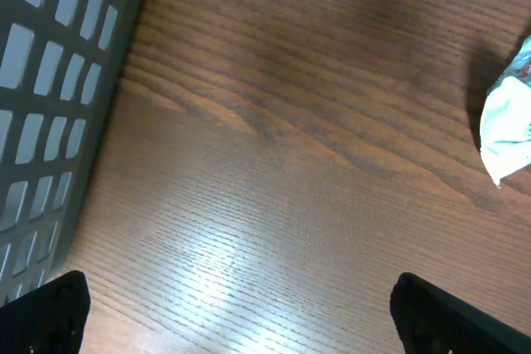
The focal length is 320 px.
[request] From the fingertips, how would one move along the gripper's axes to arrive at the snack packet at (515,114), in centimetres?
[reply] 17.1 to the right / 2.2 up / 12.0 forward
